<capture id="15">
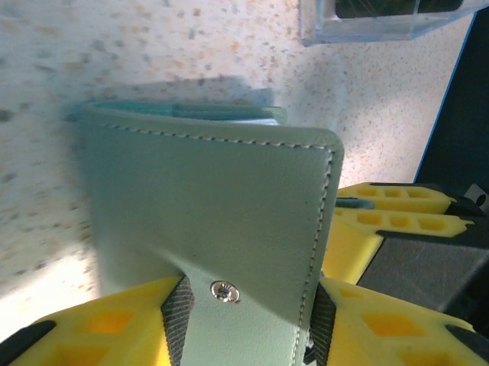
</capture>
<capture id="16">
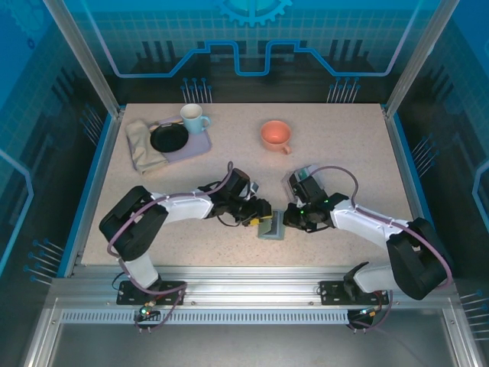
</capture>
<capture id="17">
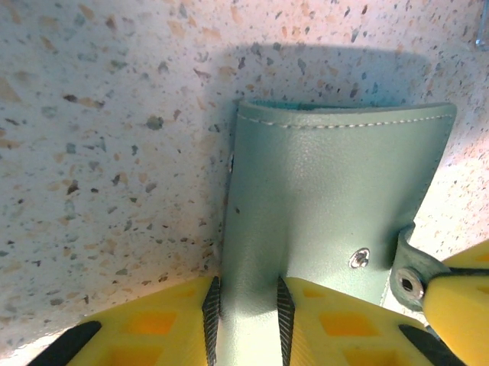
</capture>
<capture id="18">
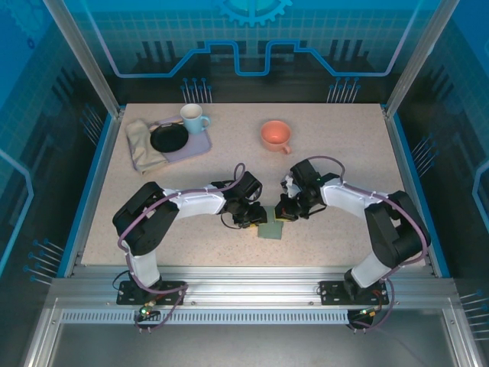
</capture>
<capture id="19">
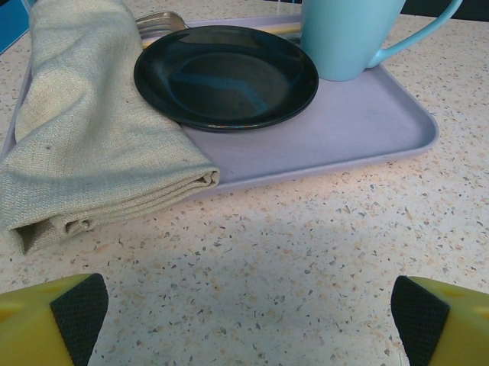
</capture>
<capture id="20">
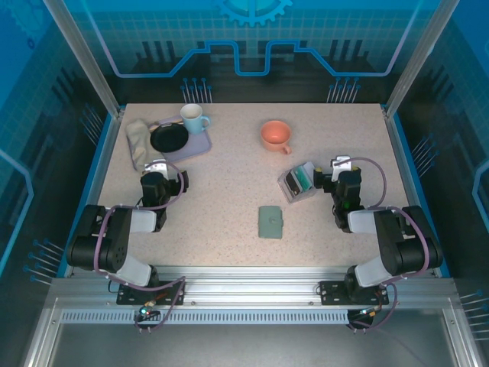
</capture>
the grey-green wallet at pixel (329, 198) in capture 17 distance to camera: 3.3 inches
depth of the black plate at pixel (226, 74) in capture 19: 10.3 inches
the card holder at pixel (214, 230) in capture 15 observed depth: 3.2 inches
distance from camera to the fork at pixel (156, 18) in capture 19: 11.5 inches
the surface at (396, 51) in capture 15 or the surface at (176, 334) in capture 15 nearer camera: The surface at (176, 334) in capture 15
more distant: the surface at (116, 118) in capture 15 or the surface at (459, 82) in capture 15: The surface at (459, 82) in capture 15
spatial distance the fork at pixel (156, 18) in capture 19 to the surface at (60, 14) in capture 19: 3.3 inches
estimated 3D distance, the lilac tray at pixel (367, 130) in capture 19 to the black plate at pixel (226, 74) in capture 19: 5.0 inches
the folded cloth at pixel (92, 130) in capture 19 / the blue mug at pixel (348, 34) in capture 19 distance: 8.3 inches
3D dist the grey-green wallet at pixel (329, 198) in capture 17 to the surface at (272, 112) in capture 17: 1.3 inches
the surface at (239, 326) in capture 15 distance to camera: 3.7 inches
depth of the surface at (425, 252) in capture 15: 4.2 inches
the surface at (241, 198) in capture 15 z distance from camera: 3.0 inches
